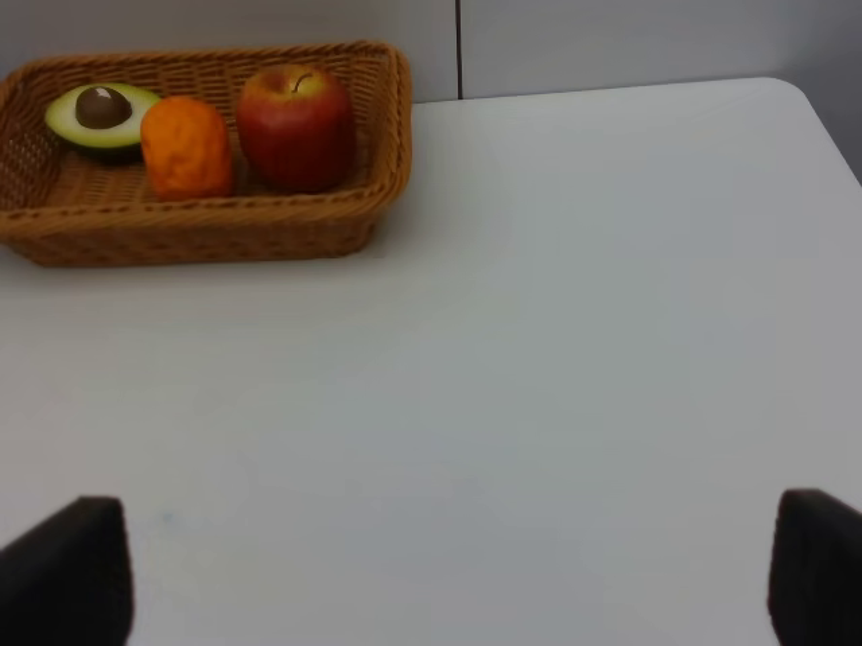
The light basket at (x=202, y=236) - right of the hand or not? Answer in JSON. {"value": false}
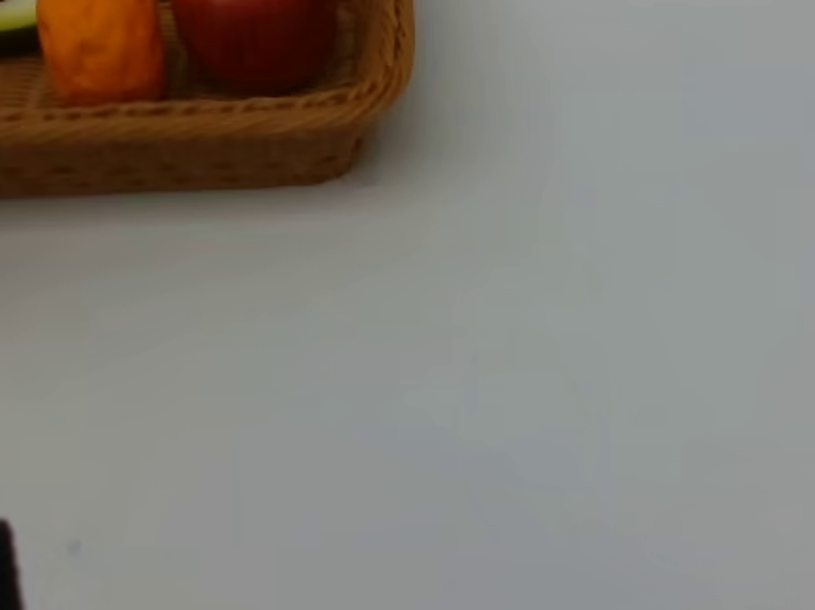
The light woven basket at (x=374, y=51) - right of the hand or not? Answer in JSON. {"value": false}
